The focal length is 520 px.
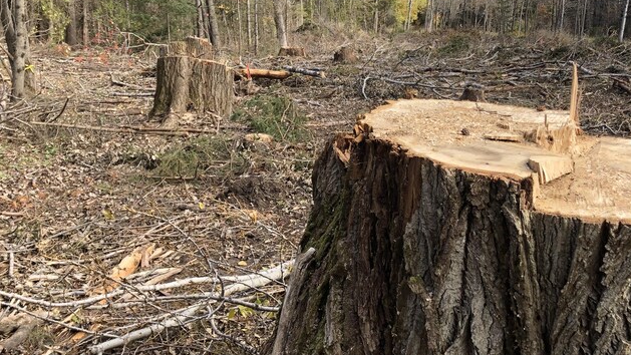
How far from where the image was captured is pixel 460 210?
1.46 m

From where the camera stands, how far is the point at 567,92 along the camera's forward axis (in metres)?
9.17

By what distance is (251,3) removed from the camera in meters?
25.1

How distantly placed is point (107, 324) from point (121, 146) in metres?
4.08

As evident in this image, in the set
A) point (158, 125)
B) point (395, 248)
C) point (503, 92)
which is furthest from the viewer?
point (503, 92)

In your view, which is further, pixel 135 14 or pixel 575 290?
pixel 135 14

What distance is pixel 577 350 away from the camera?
131cm

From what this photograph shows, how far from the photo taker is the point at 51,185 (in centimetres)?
577

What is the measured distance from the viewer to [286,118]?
721cm

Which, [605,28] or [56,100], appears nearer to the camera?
[56,100]

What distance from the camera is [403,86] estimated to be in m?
10.6

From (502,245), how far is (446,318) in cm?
26

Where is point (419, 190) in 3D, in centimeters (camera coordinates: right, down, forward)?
(32, 4, 155)

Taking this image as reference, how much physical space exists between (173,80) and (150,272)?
4.78 metres

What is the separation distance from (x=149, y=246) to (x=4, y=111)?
14.1 ft

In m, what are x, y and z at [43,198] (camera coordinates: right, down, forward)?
(-2.72, 0.21, 5.43)

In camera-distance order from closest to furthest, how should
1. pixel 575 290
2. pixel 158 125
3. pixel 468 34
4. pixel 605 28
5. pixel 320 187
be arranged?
pixel 575 290 < pixel 320 187 < pixel 158 125 < pixel 468 34 < pixel 605 28

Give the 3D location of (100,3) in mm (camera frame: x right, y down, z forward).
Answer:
(-8560, -6993, 21451)

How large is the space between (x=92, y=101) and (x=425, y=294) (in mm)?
9035

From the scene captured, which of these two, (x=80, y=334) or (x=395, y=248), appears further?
(x=80, y=334)

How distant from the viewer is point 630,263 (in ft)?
4.14

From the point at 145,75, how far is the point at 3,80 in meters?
4.16

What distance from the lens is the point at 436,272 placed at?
58.0 inches
